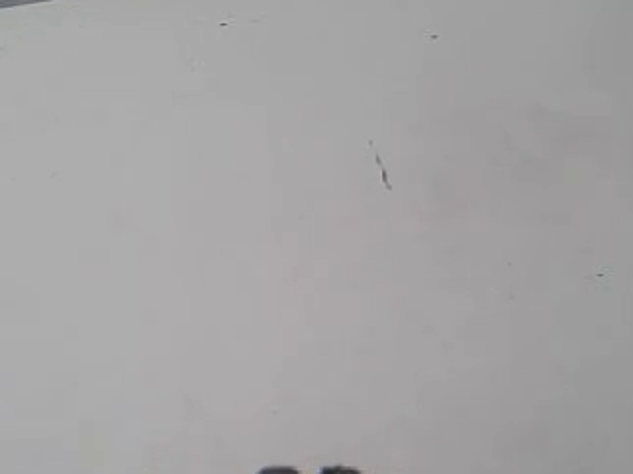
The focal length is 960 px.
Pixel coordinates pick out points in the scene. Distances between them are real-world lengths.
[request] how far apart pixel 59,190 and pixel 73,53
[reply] It comes to 14.8 cm.
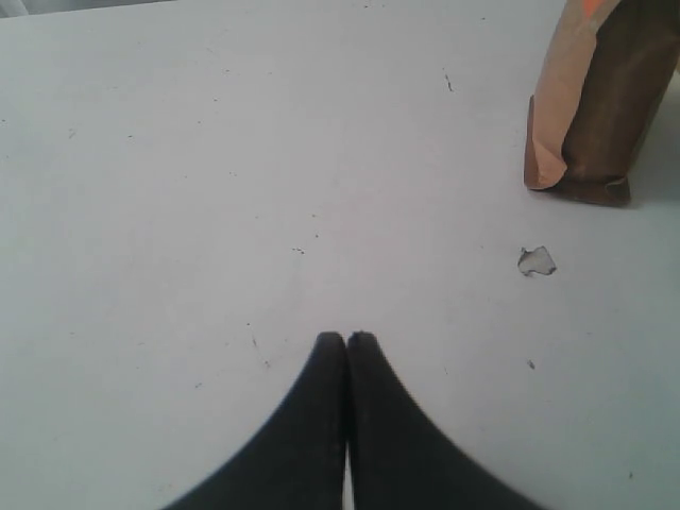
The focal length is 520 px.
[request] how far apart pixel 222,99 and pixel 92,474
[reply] It comes to 31.7 cm.
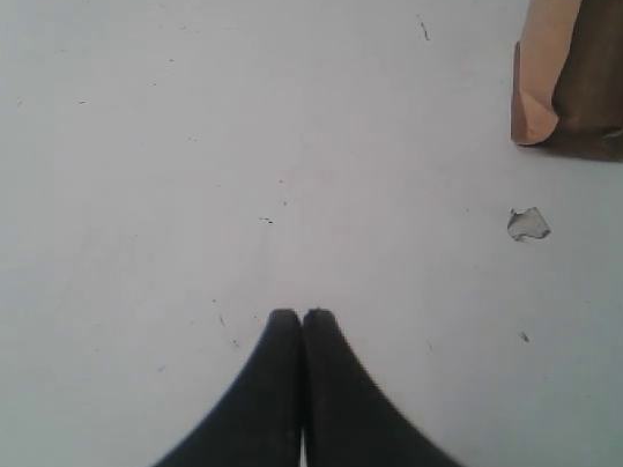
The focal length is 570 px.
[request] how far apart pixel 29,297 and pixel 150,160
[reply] It comes to 11.5 cm.
